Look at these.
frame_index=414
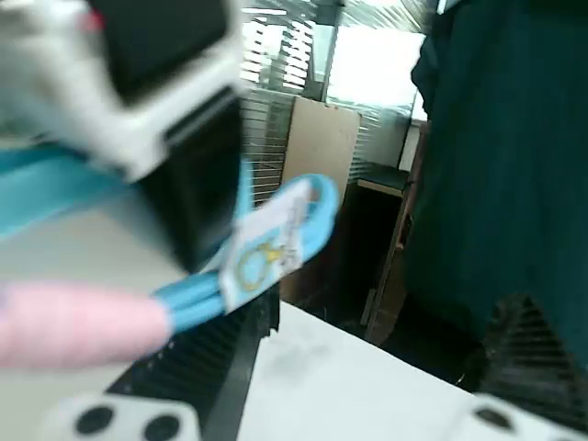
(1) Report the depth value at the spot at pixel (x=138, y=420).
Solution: 7.2 cm
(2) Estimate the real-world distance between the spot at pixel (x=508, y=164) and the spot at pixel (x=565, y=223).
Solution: 10.0 cm
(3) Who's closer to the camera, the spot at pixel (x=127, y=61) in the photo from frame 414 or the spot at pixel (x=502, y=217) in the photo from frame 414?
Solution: the spot at pixel (x=127, y=61) in the photo from frame 414
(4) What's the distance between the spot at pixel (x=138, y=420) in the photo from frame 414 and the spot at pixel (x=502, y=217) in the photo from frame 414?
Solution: 57.8 cm
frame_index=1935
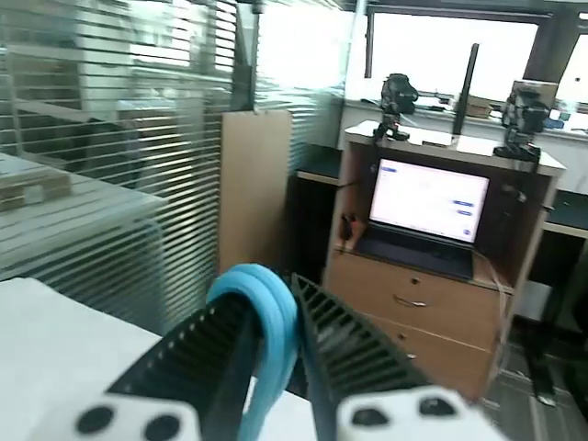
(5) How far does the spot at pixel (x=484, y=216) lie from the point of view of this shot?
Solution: 154.8 cm
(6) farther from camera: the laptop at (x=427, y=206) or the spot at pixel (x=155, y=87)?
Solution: the laptop at (x=427, y=206)
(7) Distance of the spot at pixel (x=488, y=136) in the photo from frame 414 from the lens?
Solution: 57.0 cm
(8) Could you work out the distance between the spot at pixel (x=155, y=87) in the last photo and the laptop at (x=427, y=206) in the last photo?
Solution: 105.0 cm
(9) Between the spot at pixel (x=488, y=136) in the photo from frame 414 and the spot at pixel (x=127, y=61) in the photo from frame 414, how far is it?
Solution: 58.2 cm
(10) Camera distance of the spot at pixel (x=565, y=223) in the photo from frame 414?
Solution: 51.2 cm
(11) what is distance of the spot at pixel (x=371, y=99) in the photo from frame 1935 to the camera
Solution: 233.3 cm
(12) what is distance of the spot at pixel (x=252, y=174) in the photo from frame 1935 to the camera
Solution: 148.9 cm
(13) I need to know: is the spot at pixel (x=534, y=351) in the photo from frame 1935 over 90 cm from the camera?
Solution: yes
